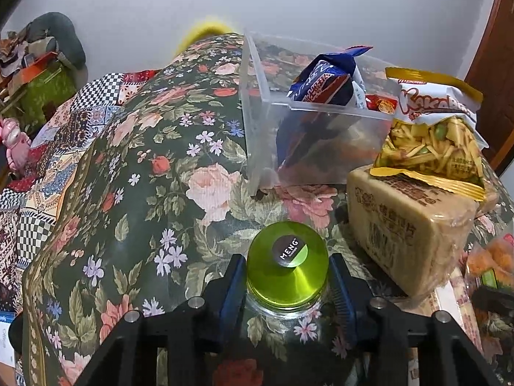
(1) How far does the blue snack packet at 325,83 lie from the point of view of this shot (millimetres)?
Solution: Roughly 109 millimetres.
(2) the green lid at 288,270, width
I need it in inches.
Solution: Roughly 1.6 inches.
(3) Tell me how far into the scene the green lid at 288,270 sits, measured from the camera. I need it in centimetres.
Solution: Roughly 9.9 centimetres.
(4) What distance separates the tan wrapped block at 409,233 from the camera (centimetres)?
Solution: Roughly 9.2 centimetres.
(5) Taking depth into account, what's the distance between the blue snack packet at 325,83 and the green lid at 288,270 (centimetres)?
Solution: Roughly 9.8 centimetres.
